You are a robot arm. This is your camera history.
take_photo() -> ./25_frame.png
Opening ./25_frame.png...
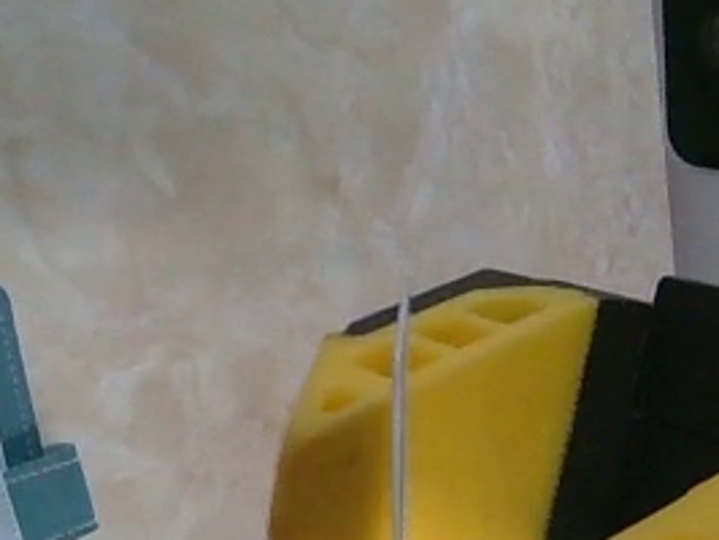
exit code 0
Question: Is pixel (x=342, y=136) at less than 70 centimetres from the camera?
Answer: yes

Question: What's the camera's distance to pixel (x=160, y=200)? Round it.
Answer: 31 centimetres

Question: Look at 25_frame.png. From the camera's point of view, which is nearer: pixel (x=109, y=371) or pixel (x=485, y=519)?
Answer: pixel (x=485, y=519)

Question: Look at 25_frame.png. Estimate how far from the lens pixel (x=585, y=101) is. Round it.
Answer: 58 centimetres

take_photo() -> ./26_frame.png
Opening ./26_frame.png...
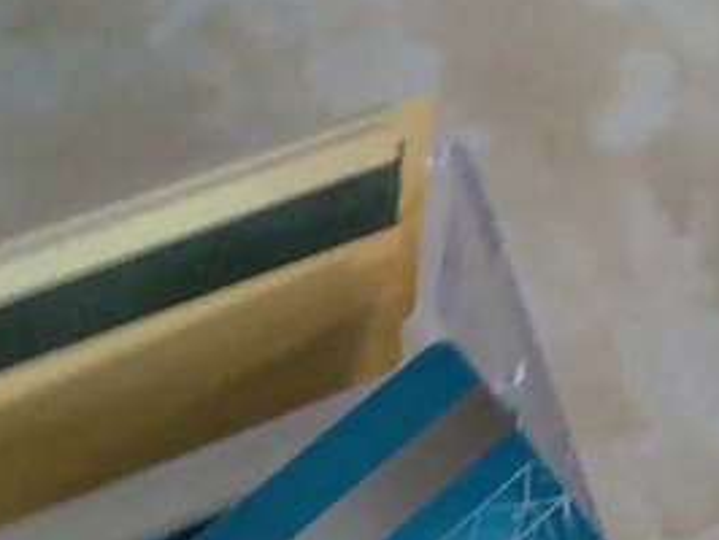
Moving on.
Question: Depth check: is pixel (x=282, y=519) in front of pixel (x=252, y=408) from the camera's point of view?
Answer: yes

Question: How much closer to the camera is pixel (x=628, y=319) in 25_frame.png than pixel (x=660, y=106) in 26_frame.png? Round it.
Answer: 7 centimetres

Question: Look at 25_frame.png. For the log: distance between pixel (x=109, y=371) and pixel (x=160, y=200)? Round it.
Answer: 5 centimetres

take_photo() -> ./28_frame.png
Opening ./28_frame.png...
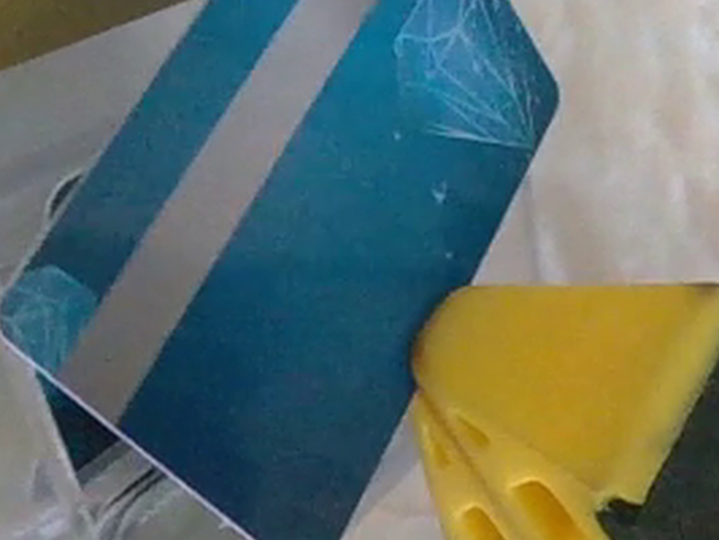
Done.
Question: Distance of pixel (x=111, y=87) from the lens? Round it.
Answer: 18 centimetres

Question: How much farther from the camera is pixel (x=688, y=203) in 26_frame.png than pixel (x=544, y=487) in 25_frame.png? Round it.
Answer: 7 centimetres

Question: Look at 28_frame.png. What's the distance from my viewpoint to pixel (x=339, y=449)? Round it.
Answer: 13 centimetres

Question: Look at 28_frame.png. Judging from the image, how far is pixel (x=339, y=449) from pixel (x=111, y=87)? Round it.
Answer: 8 centimetres

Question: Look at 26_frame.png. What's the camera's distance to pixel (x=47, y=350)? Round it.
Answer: 14 centimetres

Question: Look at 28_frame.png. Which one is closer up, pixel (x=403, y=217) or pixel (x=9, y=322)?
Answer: pixel (x=9, y=322)

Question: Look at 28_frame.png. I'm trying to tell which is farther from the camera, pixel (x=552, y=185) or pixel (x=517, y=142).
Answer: pixel (x=552, y=185)

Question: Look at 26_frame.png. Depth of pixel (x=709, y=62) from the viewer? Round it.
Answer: 24 centimetres

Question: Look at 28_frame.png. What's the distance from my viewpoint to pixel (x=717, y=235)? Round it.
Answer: 37 centimetres

